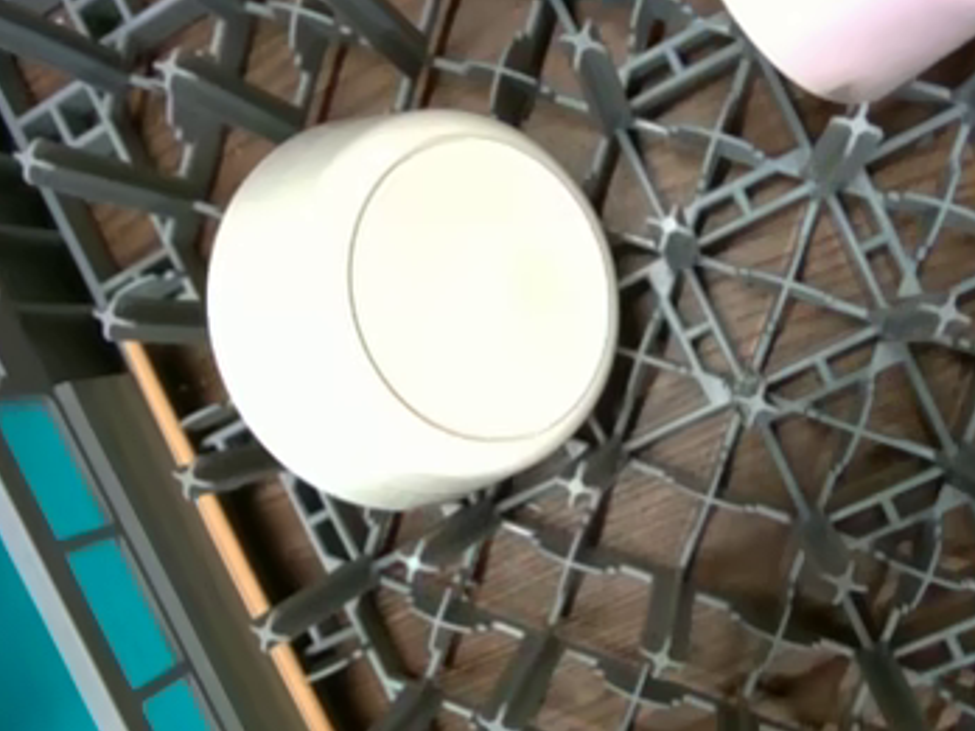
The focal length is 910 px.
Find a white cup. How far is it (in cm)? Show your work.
Position in the image: (410, 264)
Endpoints: (211, 342), (614, 275)
Apparent size = √((614 − 211)² + (342 − 275)²) = 409 px
True size ≈ 11.2 cm
Depth = focal length × true size / apparent size = 910 × 11.2 / 409 = 24.9 cm
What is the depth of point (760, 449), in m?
0.320
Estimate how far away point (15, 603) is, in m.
0.390
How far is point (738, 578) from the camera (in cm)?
33.2
